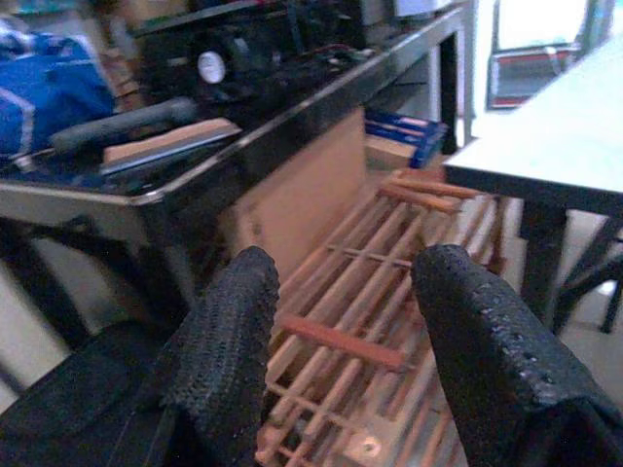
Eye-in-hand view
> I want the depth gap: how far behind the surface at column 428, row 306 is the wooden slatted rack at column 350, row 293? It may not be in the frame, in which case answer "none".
47.0 centimeters.
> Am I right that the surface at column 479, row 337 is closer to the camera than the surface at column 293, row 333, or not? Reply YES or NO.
YES.
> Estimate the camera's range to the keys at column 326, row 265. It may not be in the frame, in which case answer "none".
none
